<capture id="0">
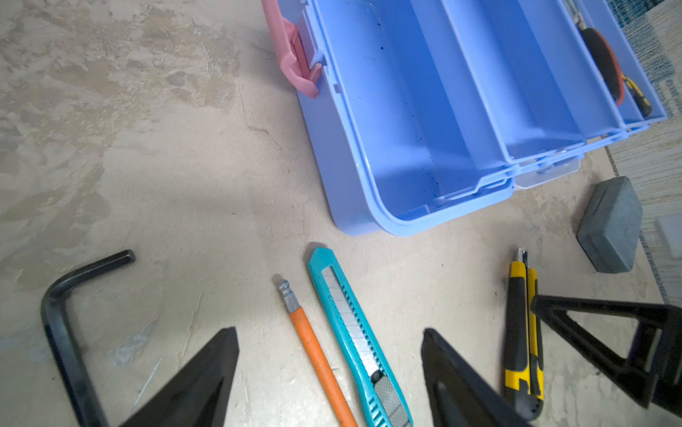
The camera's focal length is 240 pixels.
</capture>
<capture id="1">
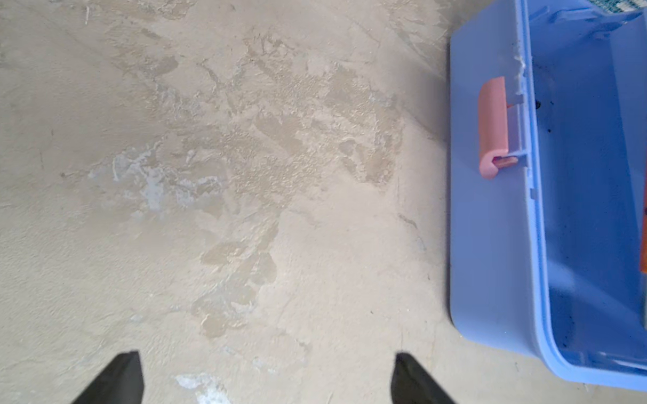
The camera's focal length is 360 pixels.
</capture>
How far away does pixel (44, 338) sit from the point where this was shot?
6.6 inches.

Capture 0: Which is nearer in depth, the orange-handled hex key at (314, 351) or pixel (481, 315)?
The orange-handled hex key at (314, 351).

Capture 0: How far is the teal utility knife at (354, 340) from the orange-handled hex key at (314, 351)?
1.3 inches.

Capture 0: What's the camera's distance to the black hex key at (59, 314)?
5.1 inches.

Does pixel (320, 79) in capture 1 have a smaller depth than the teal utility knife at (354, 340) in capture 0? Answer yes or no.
No.

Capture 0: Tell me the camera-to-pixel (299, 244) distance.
7.6 inches.

